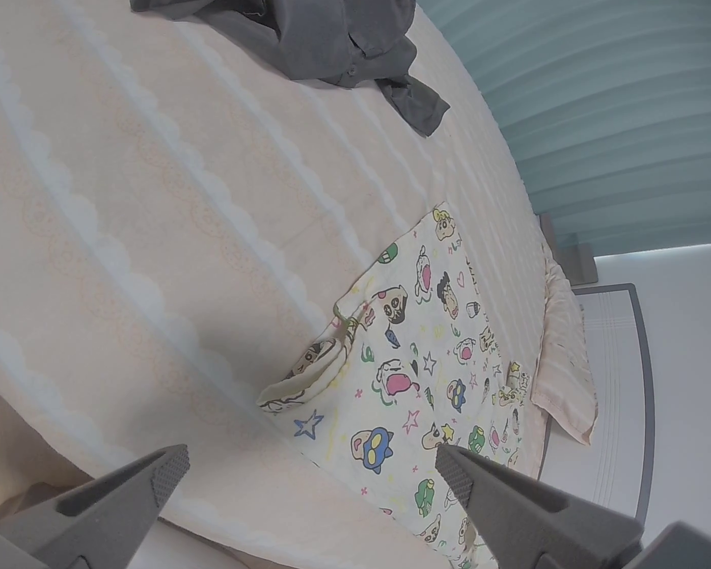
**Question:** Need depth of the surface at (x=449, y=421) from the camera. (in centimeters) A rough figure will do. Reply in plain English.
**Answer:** Seen from the camera, the surface at (x=449, y=421) lies at a depth of 30cm.

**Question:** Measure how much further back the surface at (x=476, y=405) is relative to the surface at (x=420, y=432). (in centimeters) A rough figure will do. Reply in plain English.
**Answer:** The offset in depth of the surface at (x=476, y=405) relative to the surface at (x=420, y=432) is 12cm.

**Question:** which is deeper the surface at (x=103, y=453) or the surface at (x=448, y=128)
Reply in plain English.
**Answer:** Looking at the surface at (x=103, y=453) and the surface at (x=448, y=128), the one further back is the surface at (x=448, y=128).

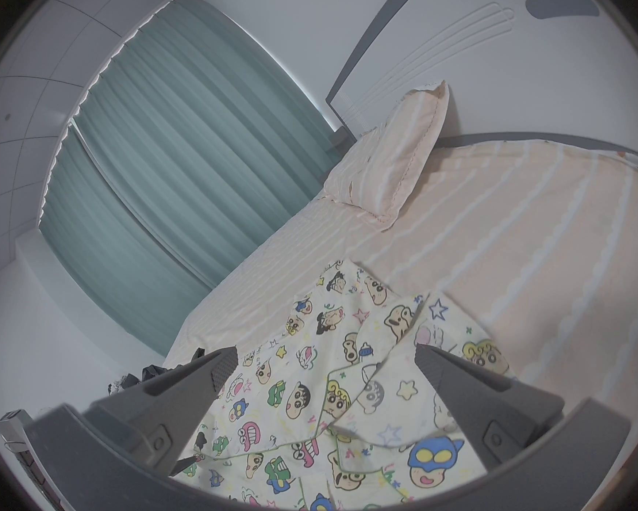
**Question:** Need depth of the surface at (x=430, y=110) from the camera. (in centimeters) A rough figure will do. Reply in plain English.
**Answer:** Seen from the camera, the surface at (x=430, y=110) lies at a depth of 37cm.

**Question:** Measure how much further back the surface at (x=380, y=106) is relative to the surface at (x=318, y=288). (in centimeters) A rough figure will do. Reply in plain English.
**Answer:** The offset in depth of the surface at (x=380, y=106) relative to the surface at (x=318, y=288) is 26cm.

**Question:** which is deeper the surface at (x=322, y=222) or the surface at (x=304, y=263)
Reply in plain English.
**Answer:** Looking at the surface at (x=322, y=222) and the surface at (x=304, y=263), the one further back is the surface at (x=322, y=222).

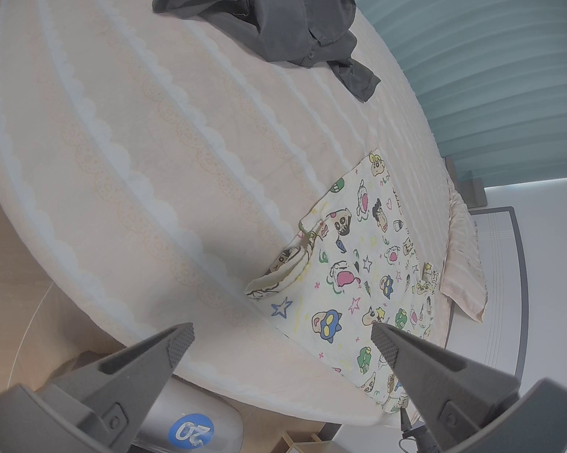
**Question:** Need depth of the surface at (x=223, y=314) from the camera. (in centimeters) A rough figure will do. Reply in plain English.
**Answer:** Seen from the camera, the surface at (x=223, y=314) lies at a depth of 15cm.

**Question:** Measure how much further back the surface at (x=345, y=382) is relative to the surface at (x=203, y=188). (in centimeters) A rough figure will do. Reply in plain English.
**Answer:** The offset in depth of the surface at (x=345, y=382) relative to the surface at (x=203, y=188) is 8cm.

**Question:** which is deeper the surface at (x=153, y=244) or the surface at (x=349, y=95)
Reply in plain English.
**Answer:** Looking at the surface at (x=153, y=244) and the surface at (x=349, y=95), the one further back is the surface at (x=349, y=95).

